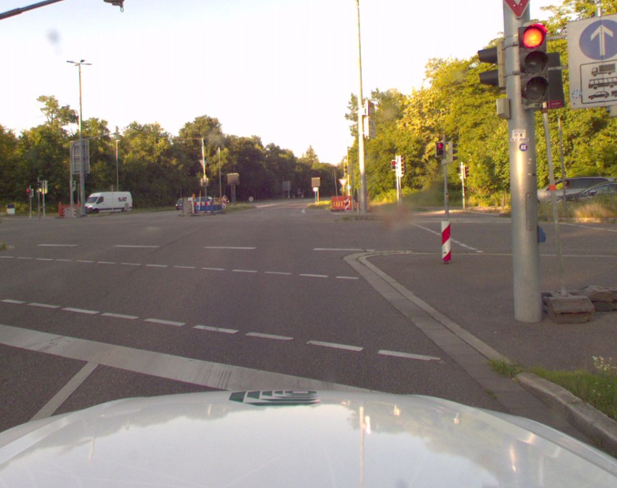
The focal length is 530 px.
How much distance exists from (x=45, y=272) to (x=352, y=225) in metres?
12.3

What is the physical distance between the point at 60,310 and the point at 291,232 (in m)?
11.4

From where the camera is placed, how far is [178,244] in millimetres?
15338

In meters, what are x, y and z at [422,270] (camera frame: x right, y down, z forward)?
(1.97, 0.43, 9.80)

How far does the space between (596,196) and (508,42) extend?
17.3m

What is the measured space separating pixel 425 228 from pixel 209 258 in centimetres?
869

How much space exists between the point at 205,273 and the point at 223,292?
1939 millimetres

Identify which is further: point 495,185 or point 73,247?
point 495,185

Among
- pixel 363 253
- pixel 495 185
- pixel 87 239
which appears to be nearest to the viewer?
pixel 363 253

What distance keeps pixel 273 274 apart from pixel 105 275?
3.14 m

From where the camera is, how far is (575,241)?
44.1ft

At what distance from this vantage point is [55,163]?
206 feet

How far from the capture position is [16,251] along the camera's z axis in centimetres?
1482

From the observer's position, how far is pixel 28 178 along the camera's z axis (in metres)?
62.1

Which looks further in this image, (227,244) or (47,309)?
(227,244)

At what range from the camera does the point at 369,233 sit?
1706 centimetres

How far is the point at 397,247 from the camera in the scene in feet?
43.9

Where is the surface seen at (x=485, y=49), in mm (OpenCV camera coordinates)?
(2057, -2273, 6298)

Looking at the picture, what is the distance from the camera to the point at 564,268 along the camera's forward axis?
9.46 meters

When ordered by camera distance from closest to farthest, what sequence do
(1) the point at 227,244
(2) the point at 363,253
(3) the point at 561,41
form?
1. (3) the point at 561,41
2. (2) the point at 363,253
3. (1) the point at 227,244

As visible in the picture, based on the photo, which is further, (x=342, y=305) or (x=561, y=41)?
(x=342, y=305)

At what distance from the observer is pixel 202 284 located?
8.73 metres

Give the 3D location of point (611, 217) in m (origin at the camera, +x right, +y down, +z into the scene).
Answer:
(9.66, -0.92, 18.17)
